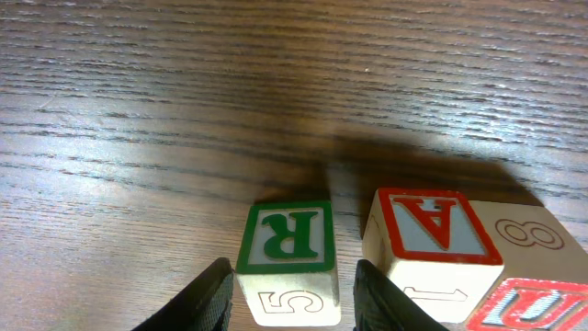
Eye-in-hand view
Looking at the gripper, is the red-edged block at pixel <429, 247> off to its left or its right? right
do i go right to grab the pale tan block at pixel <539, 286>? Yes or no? yes
